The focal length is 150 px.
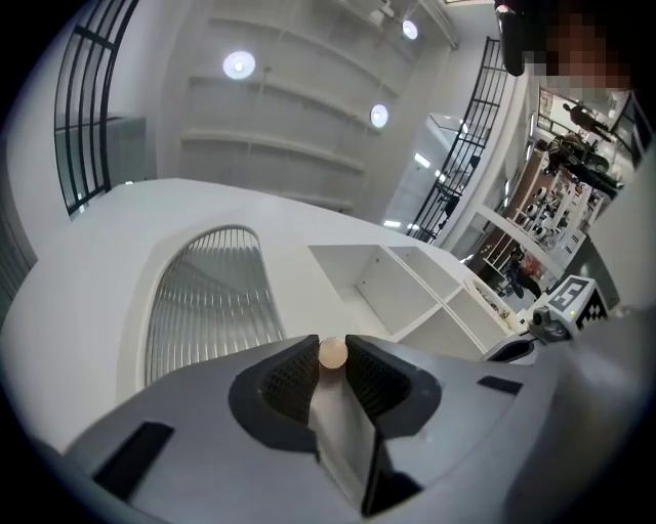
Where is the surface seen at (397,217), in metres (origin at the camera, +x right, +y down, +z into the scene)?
(2.682, -1.733, 5.840)

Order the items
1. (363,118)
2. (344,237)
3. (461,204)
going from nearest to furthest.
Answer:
(344,237), (461,204), (363,118)

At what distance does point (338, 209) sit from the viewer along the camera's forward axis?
209.77 inches

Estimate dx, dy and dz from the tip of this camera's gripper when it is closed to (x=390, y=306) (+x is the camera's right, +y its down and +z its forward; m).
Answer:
(0.221, 0.125, 0.451)

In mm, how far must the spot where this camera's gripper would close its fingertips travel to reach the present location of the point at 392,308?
514

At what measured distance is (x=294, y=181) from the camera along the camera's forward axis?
4079mm

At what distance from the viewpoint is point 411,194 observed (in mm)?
5354

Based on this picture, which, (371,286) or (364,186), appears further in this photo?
(364,186)

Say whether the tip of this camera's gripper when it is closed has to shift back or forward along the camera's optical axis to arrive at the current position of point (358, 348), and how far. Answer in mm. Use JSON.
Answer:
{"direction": "back", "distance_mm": 19}

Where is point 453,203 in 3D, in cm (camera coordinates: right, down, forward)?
(314.3, -146.8, 321.6)

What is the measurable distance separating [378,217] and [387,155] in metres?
2.22

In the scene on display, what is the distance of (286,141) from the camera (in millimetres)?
3261

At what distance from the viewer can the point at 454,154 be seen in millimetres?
3126

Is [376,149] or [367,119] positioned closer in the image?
[367,119]

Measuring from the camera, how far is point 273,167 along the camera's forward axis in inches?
139.14

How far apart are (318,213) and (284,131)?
3413mm

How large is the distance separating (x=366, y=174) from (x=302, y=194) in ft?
7.42

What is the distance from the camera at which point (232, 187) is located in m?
1.29

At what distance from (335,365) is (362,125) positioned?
537.2 cm

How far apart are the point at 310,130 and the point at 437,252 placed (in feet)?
13.42

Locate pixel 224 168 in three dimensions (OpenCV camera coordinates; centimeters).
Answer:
(-251.4, -219.8, 294.2)

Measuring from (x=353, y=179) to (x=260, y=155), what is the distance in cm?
292.7

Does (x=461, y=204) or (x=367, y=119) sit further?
(x=367, y=119)

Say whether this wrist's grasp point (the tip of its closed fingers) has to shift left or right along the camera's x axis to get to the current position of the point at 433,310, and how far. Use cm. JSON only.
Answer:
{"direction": "right", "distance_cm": 27.3}

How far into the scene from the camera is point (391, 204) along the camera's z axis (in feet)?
17.20

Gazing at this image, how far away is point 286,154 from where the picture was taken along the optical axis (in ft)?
11.38

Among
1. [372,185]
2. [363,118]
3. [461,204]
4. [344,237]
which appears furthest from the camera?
[372,185]
